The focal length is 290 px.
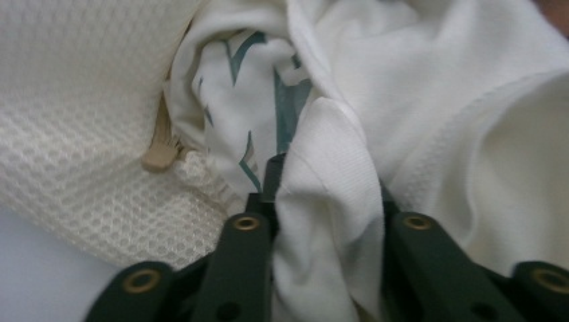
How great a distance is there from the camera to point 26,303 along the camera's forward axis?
0.329 ft

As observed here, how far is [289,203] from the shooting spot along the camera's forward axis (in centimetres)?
8.1

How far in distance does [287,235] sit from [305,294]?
1.5cm

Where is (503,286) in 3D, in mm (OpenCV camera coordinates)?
(47, 27, 62)

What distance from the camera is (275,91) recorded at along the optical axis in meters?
0.11

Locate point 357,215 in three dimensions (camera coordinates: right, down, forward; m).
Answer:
(0.019, 0.014, 0.078)

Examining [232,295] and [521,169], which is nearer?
[232,295]

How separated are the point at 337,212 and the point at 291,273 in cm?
2.0

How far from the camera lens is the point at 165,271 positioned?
0.06 metres

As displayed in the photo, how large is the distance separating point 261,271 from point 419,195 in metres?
0.06

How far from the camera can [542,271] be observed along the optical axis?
58 mm

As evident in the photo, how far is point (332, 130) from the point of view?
0.273 ft

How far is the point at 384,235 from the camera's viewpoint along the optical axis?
0.08m

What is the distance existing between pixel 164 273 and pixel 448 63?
4.37 inches

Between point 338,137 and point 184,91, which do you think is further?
point 184,91

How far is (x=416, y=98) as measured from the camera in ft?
0.33

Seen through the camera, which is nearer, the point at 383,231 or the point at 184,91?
the point at 383,231

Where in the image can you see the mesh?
(74,134)
